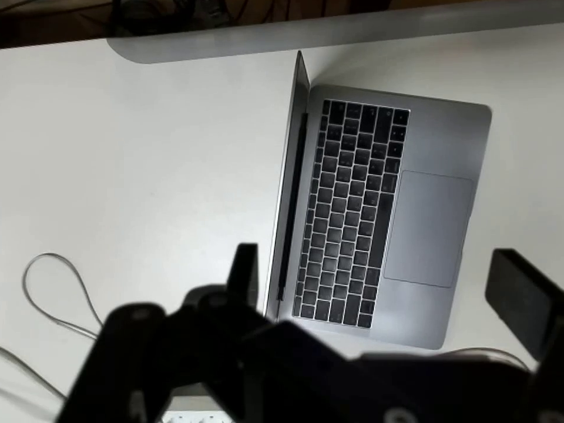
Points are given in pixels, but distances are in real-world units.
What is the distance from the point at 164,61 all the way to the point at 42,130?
0.598 feet

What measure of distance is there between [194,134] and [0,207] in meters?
0.280

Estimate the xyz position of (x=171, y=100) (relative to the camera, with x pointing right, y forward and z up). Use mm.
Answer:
(-135, 534, 137)

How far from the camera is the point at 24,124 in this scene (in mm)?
558

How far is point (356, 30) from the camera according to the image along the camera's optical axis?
1.635ft

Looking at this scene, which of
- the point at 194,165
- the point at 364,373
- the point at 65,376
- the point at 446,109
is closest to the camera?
the point at 364,373

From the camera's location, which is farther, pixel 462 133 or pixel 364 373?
pixel 462 133

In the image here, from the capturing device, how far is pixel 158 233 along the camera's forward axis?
56.4 cm

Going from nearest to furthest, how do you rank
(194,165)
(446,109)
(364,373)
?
(364,373)
(446,109)
(194,165)

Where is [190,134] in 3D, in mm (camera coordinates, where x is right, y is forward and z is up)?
(-114, 539, 95)

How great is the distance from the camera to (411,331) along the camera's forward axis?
1.803ft

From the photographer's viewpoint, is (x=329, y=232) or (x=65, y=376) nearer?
(x=329, y=232)

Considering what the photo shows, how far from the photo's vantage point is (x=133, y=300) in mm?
584

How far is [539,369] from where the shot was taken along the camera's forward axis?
0.270ft

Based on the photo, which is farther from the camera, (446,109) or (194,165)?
(194,165)

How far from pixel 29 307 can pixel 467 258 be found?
0.585m

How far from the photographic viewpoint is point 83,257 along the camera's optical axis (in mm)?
581

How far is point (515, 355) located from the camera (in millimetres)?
546

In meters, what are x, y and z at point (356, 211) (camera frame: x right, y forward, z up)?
(0.092, 0.531, 0.000)

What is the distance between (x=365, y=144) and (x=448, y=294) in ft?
0.709

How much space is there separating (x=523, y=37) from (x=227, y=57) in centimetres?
34.1

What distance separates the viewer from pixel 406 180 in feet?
1.699

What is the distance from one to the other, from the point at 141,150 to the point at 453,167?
38.5 centimetres
